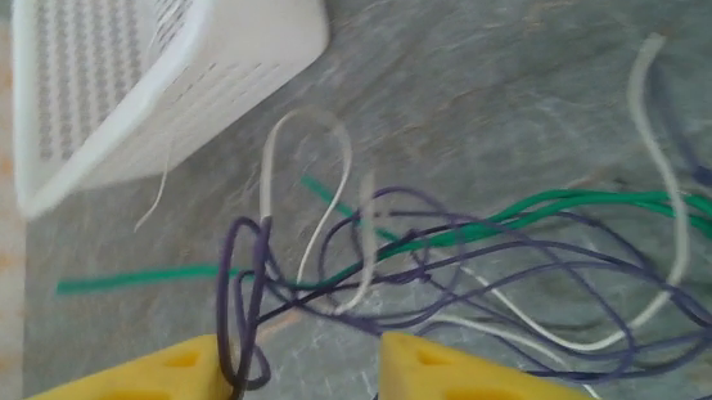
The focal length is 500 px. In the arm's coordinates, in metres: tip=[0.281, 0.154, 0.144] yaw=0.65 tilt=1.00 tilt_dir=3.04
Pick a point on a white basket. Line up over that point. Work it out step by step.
White basket: pixel (167, 9)
Spot straight below the gripper: (581, 304)
Gap right in the image ≈ -0.299 m
Gap up in the image ≈ 0.216 m
Image right, in the arm's axes = (cos(yaw), sin(yaw)) = (cos(0.65), sin(0.65)) = (0.796, 0.605)
Image up, in the arm's axes = (-sin(yaw), cos(yaw)) = (-0.605, 0.796)
Move = gap right × image right + gap up × image up = -0.299 × (0.796, 0.605) + 0.216 × (-0.605, 0.796) = (-0.369, -0.009) m
New position = tip + move = (0.281, 0.154) + (-0.369, -0.009) = (-0.088, 0.145) m
Length of the move = √((-0.369)² + (-0.009)²) = 0.369 m
Lined up already (within 0.02 m)? 0.369 ≥ 0.02, so no
